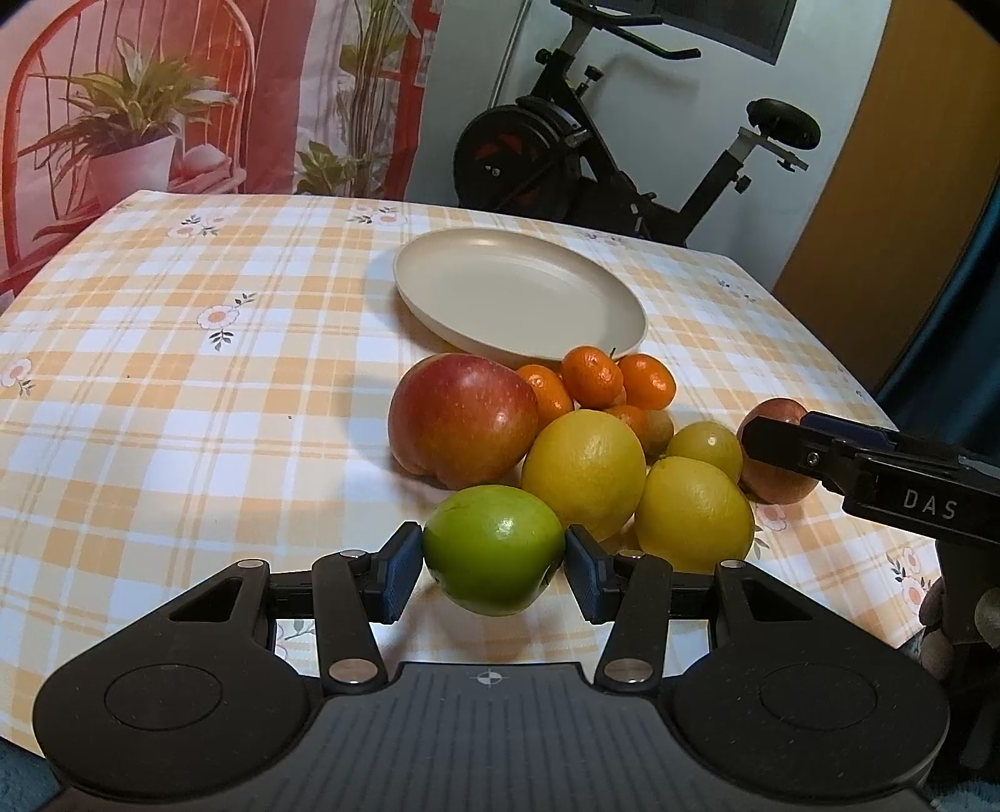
[request] What's the depth to the plate at (519, 300)? Use a full sentence.
[reply] The estimated depth of the plate at (519, 300) from the camera is 36.0 centimeters.
[request] Of the green apple at (494, 547) and the small yellow fruit at (707, 441), which sits deeper in the scene? Use a full sentence.
[reply] Of the green apple at (494, 547) and the small yellow fruit at (707, 441), the more distant from the viewpoint is the small yellow fruit.
[request] 10 centimeters of clearance, enough for the big red apple at (463, 425)?
[reply] Yes.
[request] When you look at this photo, can you tell me which of the two, the big red apple at (463, 425) or the bench at (188, 388), is positioned farther away from the camera that took it? Use a full sentence.
[reply] When the big red apple at (463, 425) and the bench at (188, 388) are compared by camera distance, the farther is the bench.
[request] If I drew a straight line from the bench at (188, 388) to the green apple at (494, 547), how long would it be? Use a full sentence.
[reply] As the crow flies, the bench at (188, 388) to the green apple at (494, 547) is 20.9 centimeters.
[request] Let me check the distance from the small yellow fruit at (707, 441) to the plate at (519, 300). Use a full sentence.
[reply] In the real scene, the small yellow fruit at (707, 441) and the plate at (519, 300) are separated by 19.2 centimeters, point to point.
[request] Jaw opening for the green apple at (494, 547)? Use a full sentence.
[reply] The real width of the green apple at (494, 547) is roughly 4.1 centimeters.
